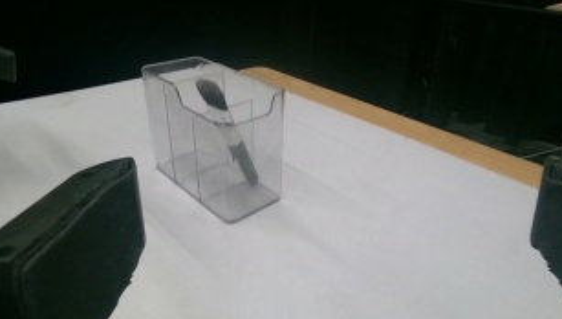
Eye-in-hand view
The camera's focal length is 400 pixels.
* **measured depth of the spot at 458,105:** 198 centimetres
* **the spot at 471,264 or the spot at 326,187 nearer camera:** the spot at 471,264
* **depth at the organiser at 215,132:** 29 centimetres
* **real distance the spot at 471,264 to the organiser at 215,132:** 21 centimetres
